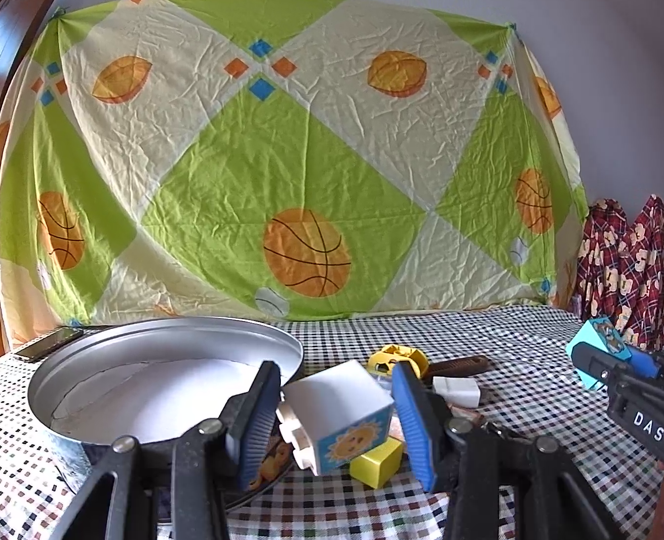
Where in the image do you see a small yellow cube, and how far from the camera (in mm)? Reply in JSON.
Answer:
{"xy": [376, 468], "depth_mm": 163}

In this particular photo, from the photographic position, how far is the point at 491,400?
269 mm

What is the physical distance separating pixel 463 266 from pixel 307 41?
565 millimetres

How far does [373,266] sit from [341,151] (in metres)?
0.219

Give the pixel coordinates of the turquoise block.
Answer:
(603, 337)

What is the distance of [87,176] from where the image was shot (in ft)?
1.418

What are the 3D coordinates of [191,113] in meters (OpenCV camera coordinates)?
(-0.253, -0.288, 0.455)

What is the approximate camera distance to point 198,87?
0.450m

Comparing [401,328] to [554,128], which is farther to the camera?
[554,128]

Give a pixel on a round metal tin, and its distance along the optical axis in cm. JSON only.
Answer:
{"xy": [166, 335], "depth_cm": 34.3}

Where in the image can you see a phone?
[47, 342]

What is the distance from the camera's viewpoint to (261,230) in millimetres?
510

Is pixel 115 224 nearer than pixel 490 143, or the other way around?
pixel 115 224

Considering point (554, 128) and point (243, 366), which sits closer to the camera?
point (243, 366)

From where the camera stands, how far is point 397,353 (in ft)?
1.060

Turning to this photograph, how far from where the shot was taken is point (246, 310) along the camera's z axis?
21.66 inches

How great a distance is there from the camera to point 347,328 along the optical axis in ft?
1.728

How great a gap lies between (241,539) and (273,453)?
0.066 metres

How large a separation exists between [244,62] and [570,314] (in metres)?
0.870

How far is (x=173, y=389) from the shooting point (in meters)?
0.282

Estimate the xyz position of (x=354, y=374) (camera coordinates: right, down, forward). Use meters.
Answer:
(0.010, 0.044, 0.122)
